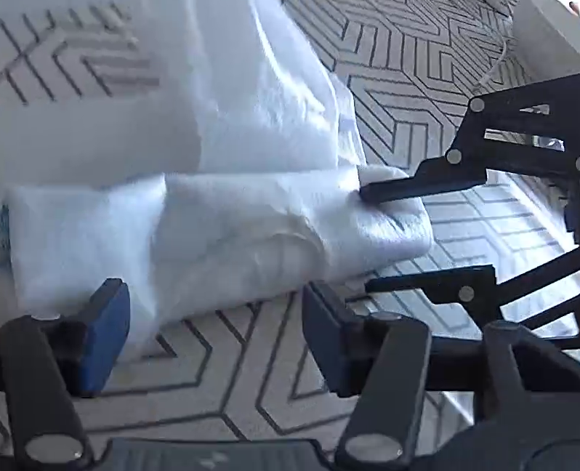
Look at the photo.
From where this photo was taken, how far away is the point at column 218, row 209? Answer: Around 200 mm.
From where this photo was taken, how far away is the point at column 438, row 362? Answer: Around 102 mm.
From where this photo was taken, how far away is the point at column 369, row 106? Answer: Around 351 mm.
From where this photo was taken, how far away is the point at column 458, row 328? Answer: Around 265 mm.
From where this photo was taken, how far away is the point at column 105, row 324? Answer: Around 118 mm.
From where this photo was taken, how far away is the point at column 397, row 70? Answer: Around 397 mm.
